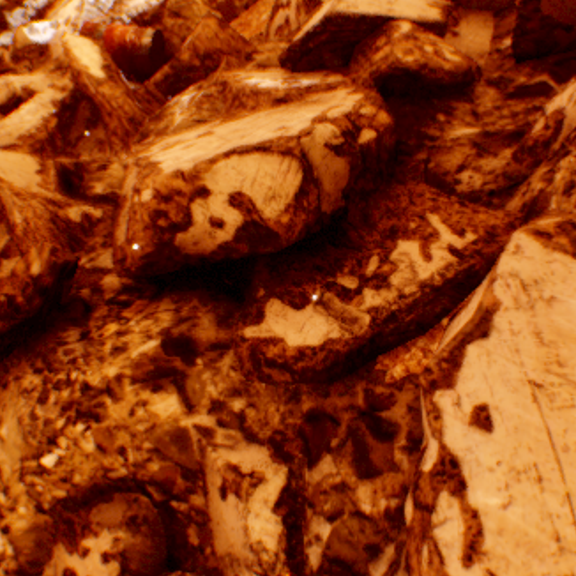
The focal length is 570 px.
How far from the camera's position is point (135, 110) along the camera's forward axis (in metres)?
5.60

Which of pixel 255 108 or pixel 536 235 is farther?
pixel 255 108

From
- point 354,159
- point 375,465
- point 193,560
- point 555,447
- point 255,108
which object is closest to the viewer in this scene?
point 555,447

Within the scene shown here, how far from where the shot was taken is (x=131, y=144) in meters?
5.62

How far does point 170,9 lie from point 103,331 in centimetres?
579

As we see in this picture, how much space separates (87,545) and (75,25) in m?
7.09

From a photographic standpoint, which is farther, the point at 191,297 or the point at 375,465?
the point at 191,297

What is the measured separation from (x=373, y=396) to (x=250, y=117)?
2.31 metres

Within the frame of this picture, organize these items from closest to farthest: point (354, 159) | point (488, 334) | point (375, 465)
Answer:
point (488, 334) → point (375, 465) → point (354, 159)

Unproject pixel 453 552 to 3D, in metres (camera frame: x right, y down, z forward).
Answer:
(0.64, 1.01, 2.14)

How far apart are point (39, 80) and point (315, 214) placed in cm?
516

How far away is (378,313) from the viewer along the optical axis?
127 inches

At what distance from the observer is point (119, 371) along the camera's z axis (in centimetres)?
322

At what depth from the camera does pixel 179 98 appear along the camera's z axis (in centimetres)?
564

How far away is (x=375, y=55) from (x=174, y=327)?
2742 millimetres

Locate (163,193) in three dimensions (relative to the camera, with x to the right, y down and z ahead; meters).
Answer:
(-0.66, -0.51, 3.11)

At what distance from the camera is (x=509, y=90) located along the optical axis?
14.1 feet

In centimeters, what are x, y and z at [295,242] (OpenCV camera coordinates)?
(6, -29, 360)

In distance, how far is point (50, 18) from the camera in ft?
27.7

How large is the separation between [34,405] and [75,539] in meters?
0.76

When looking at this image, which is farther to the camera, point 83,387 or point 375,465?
point 83,387

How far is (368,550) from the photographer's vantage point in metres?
2.63

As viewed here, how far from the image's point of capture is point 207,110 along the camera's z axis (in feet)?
17.2
